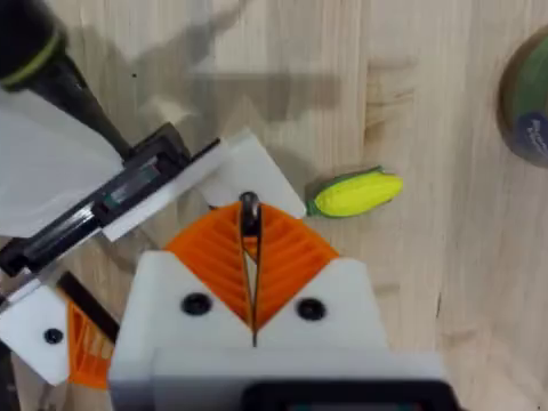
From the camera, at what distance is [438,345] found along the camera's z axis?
0.475m

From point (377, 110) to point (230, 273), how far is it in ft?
0.970

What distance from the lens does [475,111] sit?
0.410 m

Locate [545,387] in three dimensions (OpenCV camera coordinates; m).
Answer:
(0.311, 0.210, 0.508)

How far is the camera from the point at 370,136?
403 mm

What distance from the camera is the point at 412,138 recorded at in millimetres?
409

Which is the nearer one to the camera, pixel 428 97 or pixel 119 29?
pixel 119 29

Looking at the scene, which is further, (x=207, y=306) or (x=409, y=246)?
(x=409, y=246)

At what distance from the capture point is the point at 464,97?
1.329 ft

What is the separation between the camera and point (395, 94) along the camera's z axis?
39.6 cm

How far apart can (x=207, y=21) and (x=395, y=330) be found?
0.365 metres

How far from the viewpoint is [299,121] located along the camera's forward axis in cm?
39.0

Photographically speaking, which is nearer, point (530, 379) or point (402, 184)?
point (402, 184)

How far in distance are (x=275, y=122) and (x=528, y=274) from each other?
317 millimetres

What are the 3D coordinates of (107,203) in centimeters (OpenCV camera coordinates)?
(-7.7, -0.1, 18.8)

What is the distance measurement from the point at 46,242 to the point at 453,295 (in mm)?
409

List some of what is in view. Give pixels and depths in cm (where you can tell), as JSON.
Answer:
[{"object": "thin dark screw", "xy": [248, 214]}, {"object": "yellow vegetable", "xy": [356, 191], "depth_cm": 38.6}]

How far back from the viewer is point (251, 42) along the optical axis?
1.201 feet
